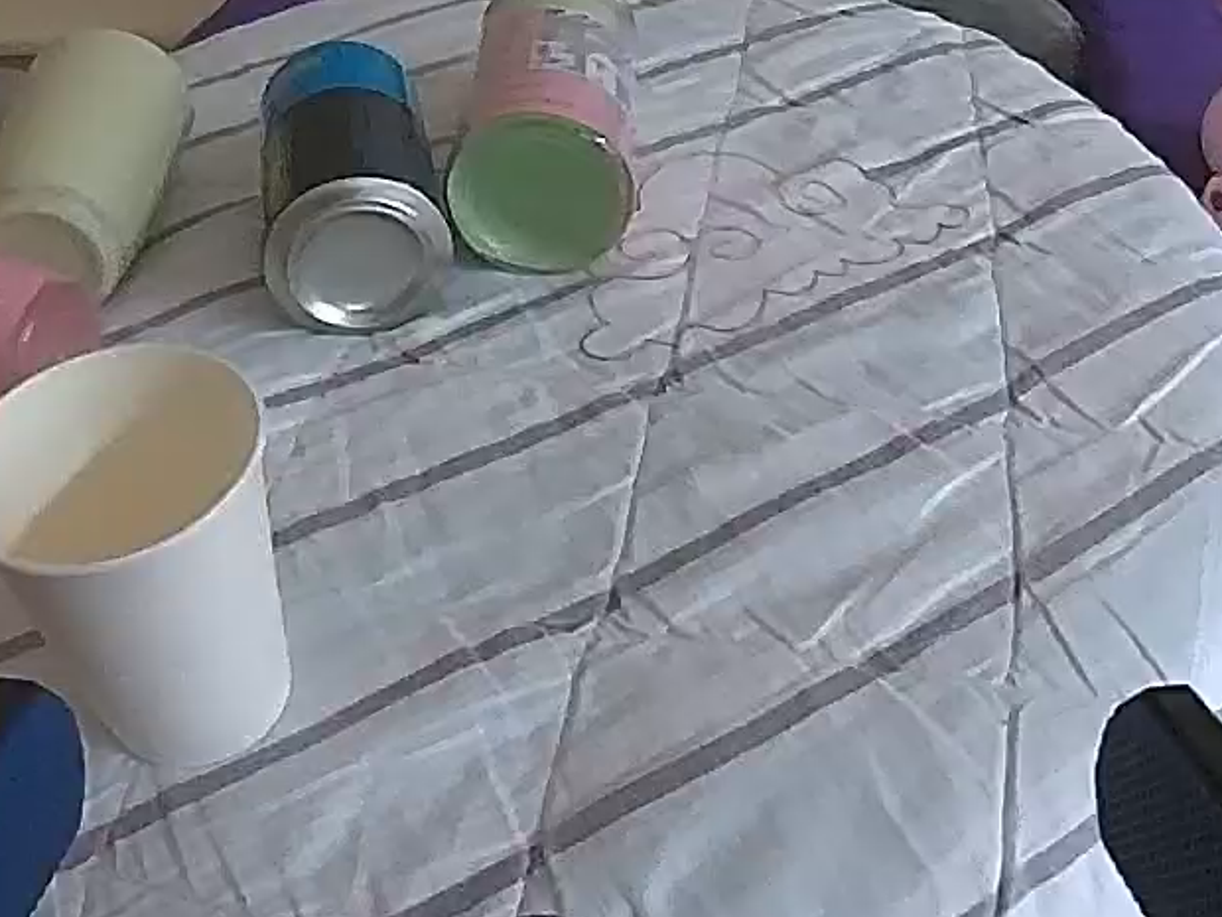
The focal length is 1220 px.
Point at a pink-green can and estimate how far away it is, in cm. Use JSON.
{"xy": [544, 170], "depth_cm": 41.5}
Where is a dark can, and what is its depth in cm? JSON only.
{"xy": [359, 241], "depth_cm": 39.6}
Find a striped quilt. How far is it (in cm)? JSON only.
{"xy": [655, 910], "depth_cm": 24.6}
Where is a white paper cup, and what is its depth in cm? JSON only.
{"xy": [107, 482], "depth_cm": 27.7}
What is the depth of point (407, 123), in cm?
43.2
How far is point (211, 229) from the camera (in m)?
0.47
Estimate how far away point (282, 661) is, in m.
0.29
